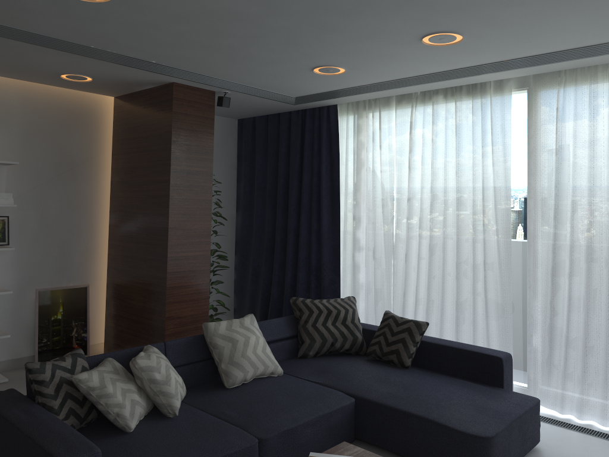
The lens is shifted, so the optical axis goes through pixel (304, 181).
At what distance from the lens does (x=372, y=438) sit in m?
3.24

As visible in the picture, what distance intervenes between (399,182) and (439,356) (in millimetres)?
1659

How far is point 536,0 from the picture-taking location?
2645 millimetres

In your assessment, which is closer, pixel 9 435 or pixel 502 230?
pixel 9 435

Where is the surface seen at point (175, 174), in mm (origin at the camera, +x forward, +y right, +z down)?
(4553, -1116, -60)

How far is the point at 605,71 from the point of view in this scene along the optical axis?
12.5 ft

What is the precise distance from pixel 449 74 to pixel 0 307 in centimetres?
427

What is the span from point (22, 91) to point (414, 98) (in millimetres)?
3571

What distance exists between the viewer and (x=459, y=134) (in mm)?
4520

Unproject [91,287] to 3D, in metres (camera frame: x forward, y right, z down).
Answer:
(5.18, -2.09, 1.04)

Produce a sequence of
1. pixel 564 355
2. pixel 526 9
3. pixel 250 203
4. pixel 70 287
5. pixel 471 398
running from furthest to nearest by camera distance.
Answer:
1. pixel 250 203
2. pixel 70 287
3. pixel 564 355
4. pixel 471 398
5. pixel 526 9

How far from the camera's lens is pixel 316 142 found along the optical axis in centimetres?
557

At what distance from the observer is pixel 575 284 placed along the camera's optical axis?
385cm

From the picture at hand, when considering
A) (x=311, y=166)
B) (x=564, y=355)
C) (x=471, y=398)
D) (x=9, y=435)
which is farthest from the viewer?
(x=311, y=166)

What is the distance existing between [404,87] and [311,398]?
8.77 ft

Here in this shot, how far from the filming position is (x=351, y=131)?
5.40m

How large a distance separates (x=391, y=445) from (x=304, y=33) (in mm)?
2544

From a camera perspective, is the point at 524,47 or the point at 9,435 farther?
the point at 524,47

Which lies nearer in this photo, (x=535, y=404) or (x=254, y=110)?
(x=535, y=404)

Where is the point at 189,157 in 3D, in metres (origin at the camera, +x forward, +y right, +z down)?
(4.66, -1.02, -0.21)

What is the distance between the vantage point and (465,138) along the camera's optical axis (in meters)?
4.55

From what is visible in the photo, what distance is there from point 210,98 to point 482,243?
8.91 ft

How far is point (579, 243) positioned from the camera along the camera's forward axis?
3862mm
